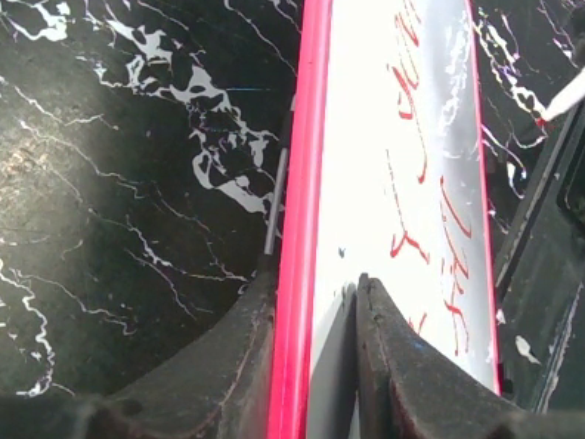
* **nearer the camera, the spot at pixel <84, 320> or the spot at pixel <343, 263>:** The spot at pixel <343, 263>.
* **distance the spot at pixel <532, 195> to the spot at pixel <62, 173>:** 355 mm.
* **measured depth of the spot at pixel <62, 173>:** 321 mm.
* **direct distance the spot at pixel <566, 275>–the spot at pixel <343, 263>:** 418 mm.
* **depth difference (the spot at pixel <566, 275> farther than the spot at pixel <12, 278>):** 203 mm.
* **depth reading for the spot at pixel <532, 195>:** 502 mm.
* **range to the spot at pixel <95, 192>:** 327 mm.
